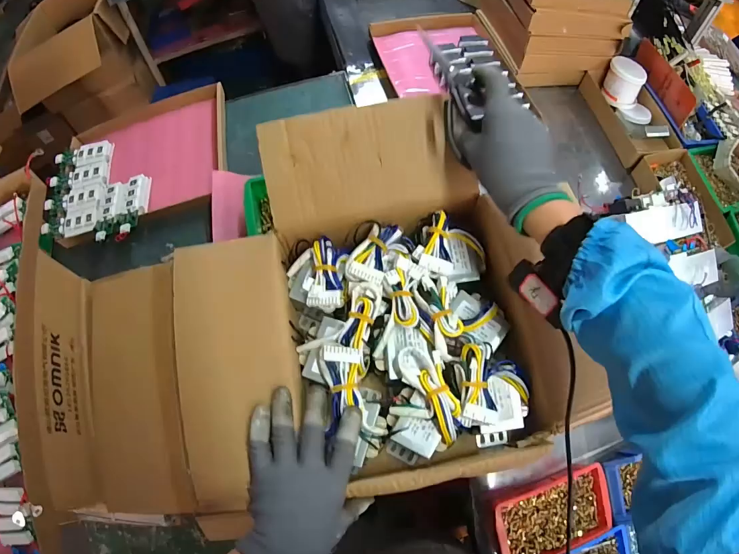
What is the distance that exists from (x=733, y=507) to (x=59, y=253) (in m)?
1.083

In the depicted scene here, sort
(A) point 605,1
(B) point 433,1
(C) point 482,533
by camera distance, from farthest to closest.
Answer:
(B) point 433,1 → (A) point 605,1 → (C) point 482,533

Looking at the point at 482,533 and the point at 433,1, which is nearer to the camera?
the point at 482,533

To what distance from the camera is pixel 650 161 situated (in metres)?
0.730

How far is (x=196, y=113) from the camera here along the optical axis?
2.636 ft

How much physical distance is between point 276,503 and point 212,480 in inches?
3.00

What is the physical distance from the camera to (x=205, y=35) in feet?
4.777

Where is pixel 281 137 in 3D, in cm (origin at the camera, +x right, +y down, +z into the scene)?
(-9.3, -14.6, 40.7)

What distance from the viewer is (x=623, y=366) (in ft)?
0.851

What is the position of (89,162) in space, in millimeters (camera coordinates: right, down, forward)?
(-646, -265, 760)

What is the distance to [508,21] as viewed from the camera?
765 millimetres

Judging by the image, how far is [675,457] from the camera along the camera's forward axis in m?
0.190

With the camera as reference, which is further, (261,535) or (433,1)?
(433,1)

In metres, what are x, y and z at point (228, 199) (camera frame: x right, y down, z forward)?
(-0.259, -0.143, 0.718)

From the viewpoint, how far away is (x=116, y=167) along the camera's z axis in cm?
78.9

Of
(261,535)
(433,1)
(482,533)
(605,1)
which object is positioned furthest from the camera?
(433,1)

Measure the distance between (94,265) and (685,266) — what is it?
3.781 feet

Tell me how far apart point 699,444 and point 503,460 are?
0.643 feet

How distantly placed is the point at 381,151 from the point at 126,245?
0.602 metres

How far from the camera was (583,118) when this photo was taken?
83.5 cm

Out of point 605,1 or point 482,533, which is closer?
point 482,533

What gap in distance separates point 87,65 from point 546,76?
52.77 inches

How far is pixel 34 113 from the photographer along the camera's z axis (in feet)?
4.288
